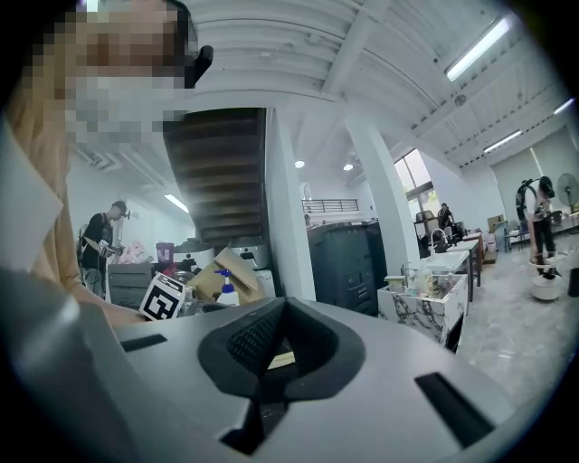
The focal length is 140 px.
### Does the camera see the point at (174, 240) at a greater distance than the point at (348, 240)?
Yes

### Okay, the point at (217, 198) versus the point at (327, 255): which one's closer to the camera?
The point at (327, 255) is closest.

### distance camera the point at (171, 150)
Looks like 1.35m.

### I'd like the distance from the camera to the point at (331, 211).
Maybe 6.47m.

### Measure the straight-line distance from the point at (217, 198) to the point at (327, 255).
Straight line: 1.95m.

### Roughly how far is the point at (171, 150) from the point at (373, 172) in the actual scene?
It's about 2.48m.

